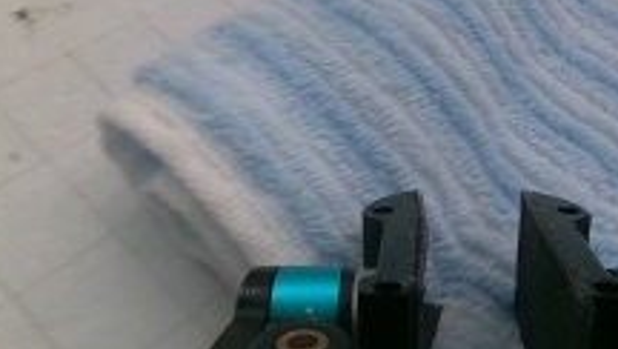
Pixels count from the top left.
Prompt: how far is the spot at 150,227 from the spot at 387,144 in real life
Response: 0.049m

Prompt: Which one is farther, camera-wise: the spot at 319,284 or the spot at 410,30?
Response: the spot at 410,30

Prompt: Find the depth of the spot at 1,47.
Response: 0.156m

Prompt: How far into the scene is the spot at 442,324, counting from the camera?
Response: 0.094m

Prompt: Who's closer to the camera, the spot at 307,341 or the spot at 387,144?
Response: the spot at 307,341

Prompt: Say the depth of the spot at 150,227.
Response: 0.126m

